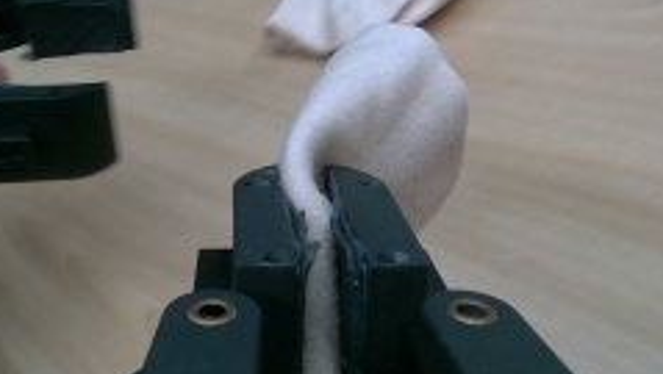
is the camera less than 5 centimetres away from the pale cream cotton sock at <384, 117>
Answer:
no
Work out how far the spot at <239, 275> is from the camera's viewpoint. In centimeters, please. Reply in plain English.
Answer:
Its depth is about 8 centimetres.
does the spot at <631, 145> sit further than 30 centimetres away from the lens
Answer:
no
